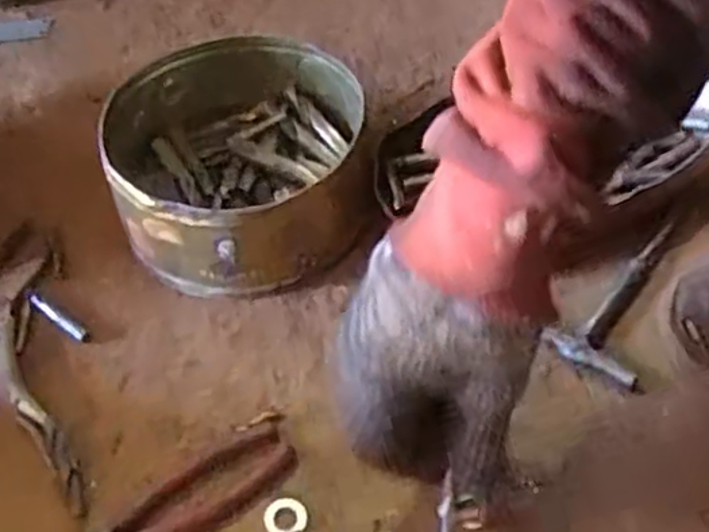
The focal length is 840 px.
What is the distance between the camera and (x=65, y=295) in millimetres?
576

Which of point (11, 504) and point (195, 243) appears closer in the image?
point (11, 504)

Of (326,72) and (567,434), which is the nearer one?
(567,434)

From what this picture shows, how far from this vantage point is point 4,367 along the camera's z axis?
1.734 ft

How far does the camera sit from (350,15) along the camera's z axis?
0.843m

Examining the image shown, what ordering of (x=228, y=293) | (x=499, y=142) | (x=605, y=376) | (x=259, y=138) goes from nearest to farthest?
(x=499, y=142)
(x=605, y=376)
(x=228, y=293)
(x=259, y=138)

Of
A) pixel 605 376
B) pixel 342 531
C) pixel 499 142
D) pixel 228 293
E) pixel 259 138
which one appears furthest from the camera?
pixel 259 138

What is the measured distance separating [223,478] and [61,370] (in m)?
0.137

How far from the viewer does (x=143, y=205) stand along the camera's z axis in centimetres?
52.9

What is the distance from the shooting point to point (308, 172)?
2.014 feet

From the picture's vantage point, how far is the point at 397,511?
0.477 meters

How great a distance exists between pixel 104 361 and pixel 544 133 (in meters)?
0.341

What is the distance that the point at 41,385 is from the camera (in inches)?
20.89

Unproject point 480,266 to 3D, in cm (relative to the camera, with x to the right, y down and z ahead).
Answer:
(5.4, 0.0, 36.5)

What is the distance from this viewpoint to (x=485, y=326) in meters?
0.368

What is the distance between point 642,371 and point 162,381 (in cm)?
29.6

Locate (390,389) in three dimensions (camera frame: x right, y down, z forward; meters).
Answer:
(0.016, 0.054, 0.380)

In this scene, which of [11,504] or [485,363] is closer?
[485,363]

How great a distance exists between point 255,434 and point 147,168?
24.0cm

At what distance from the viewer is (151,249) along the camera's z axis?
0.562 m

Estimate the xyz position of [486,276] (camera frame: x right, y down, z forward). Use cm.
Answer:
(5.6, 0.4, 36.4)

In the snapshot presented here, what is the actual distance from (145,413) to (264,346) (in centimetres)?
8.5

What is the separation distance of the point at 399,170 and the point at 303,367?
0.590 ft
